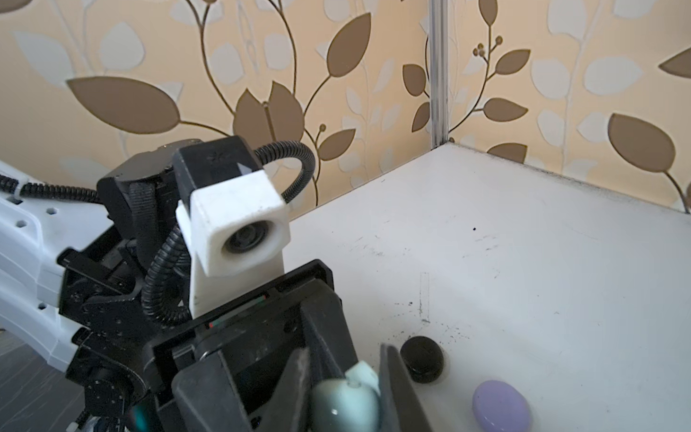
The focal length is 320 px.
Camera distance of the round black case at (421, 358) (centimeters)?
37.3 cm

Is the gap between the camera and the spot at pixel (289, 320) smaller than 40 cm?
yes

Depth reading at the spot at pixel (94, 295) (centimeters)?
23.4 cm

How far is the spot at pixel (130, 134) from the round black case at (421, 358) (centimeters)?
54.2 cm

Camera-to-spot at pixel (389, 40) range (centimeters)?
71.9 cm

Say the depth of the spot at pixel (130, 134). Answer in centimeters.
51.7 cm

